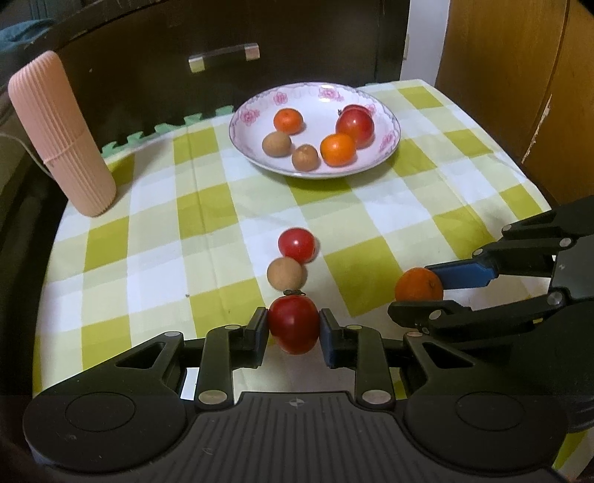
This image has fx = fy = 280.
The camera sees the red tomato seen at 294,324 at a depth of 14 cm.
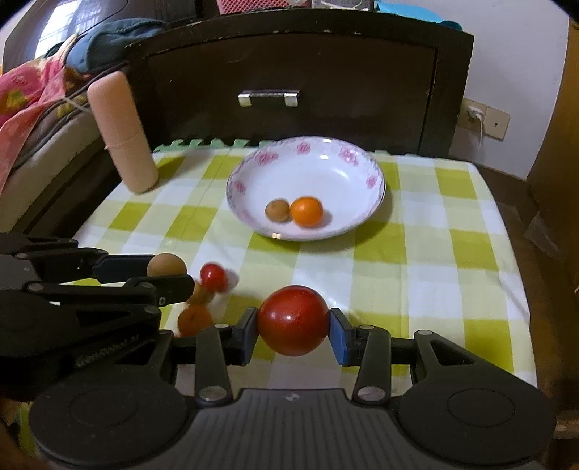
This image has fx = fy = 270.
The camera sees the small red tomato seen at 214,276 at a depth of 24 cm.
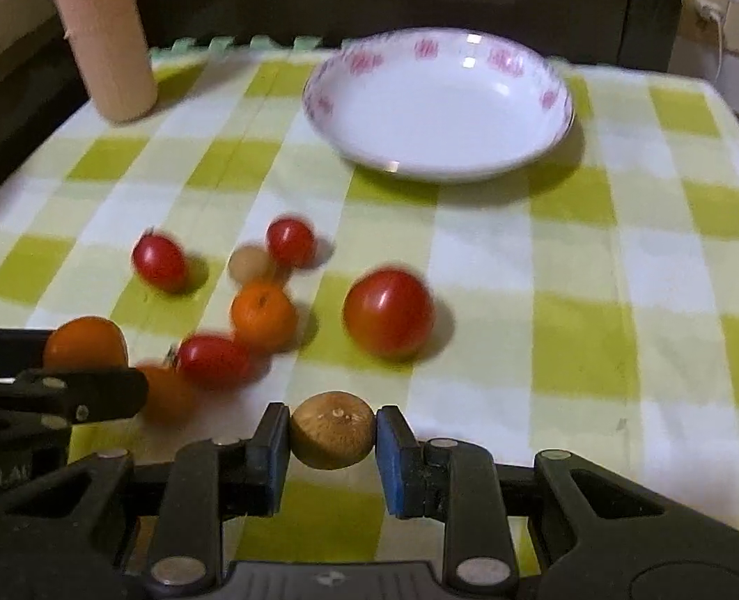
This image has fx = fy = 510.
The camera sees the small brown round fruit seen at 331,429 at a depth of 13 cm.
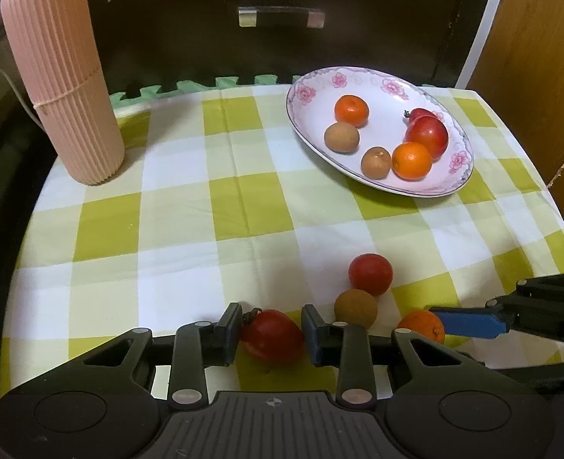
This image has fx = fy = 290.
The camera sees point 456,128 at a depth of 25 cm.
